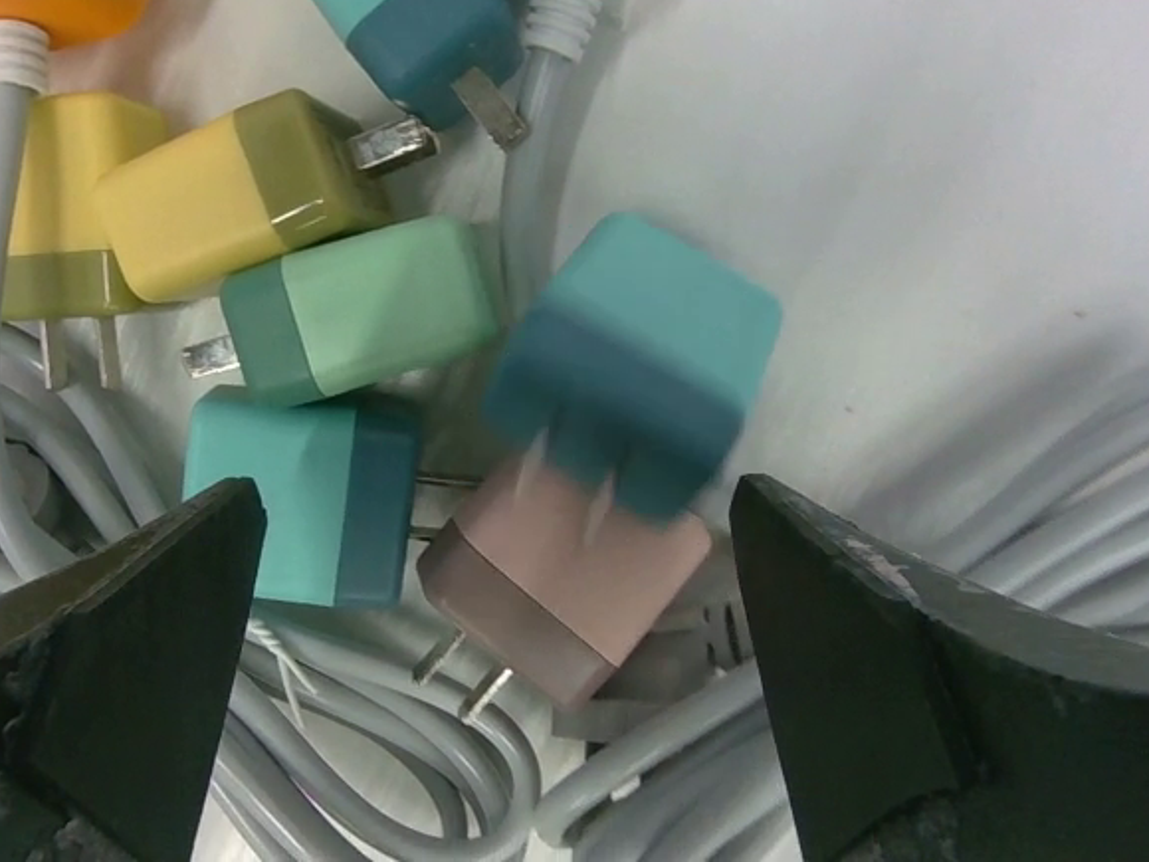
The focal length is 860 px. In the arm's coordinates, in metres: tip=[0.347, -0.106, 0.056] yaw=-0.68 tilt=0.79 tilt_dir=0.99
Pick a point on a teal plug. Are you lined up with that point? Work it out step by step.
Teal plug: at (327, 456)
Going straight down, the gripper lands at: (505, 478)
Gap right in the image ≈ -0.035 m
Gap up in the image ≈ 0.003 m
Image right, in the arm's axes = (cos(yaw), sin(yaw)) = (cos(-0.68), sin(-0.68)) = (0.778, -0.629)
Image up, in the arm's axes = (-sin(yaw), cos(yaw)) = (0.629, 0.778)
Move = gap right × image right + gap up × image up = -0.035 × (0.778, -0.629) + 0.003 × (0.629, 0.778) = (-0.025, 0.024) m
Target = tip + move = (0.347, -0.106) + (-0.025, 0.024) = (0.322, -0.082) m
Distance to move = √((-0.025)² + 0.024²) = 0.035 m
Lined up (within 0.02 m)? 0.035 ≥ 0.02, so no
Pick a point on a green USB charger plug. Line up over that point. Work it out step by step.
Green USB charger plug: at (367, 308)
Going straight down, the gripper lands at: (505, 478)
Gap right in the image ≈ -0.024 m
Gap up in the image ≈ 0.032 m
Image right, in the arm's axes = (cos(yaw), sin(yaw)) = (cos(-0.68), sin(-0.68)) = (0.778, -0.629)
Image up, in the arm's axes = (-sin(yaw), cos(yaw)) = (0.629, 0.778)
Move = gap right × image right + gap up × image up = -0.024 × (0.778, -0.629) + 0.032 × (0.629, 0.778) = (0.001, 0.040) m
Target = tip + move = (0.347, -0.106) + (0.001, 0.040) = (0.348, -0.066) m
Distance to move = √(0.001² + 0.040²) = 0.040 m
Lined up already (within 0.02 m)? 0.040 ≥ 0.02, so no
